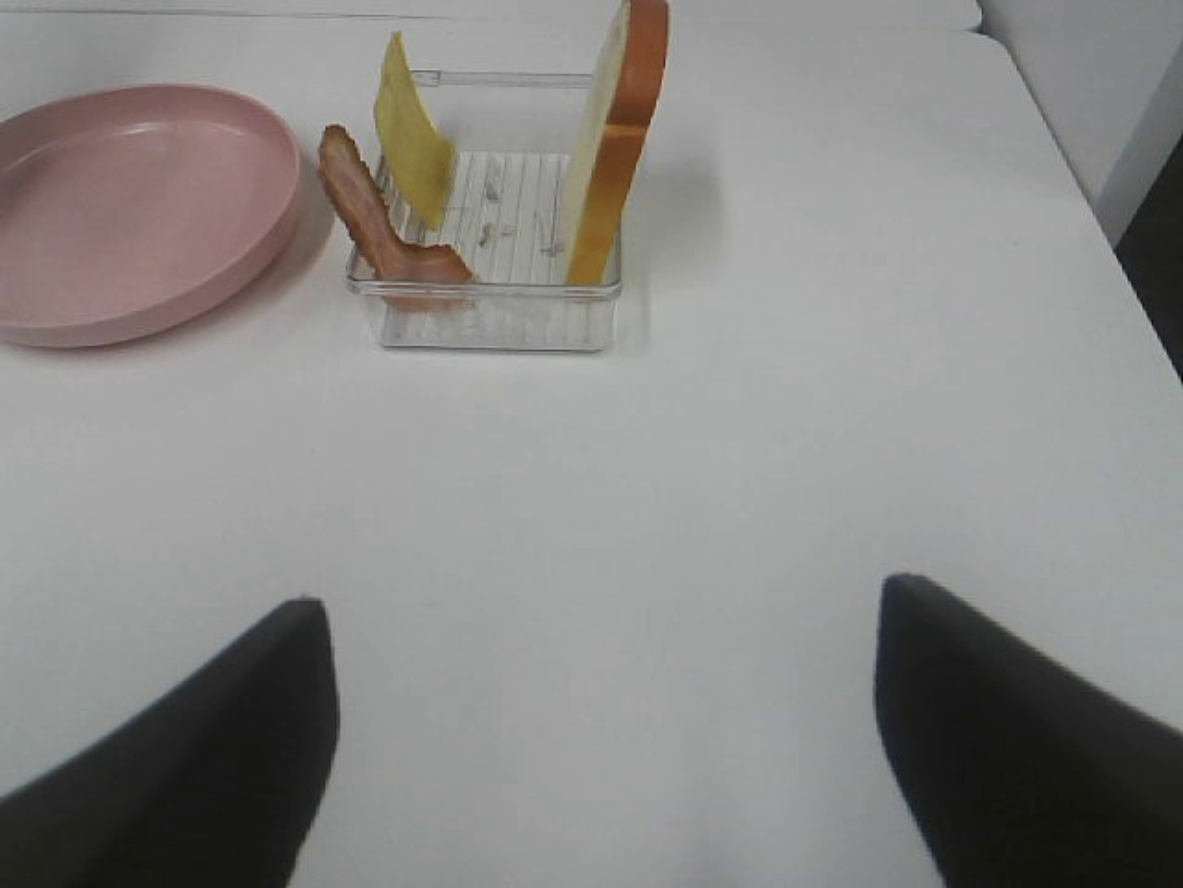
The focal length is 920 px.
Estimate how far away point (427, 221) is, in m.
0.529
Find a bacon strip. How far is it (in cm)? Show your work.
Position in the image: (346, 180)
Opposite edges: (320, 158), (432, 281)
Span in pixels = √((432 - 320)² + (281 - 158)²) = 166 px
True span ≈ 7.7 cm
Depth = focal length × true span / span in pixels = 920 × 7.7 / 166 = 42.7 cm
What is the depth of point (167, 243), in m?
0.519
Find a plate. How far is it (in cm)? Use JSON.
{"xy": [150, 195], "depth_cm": 54.5}
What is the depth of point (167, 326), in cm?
47.1
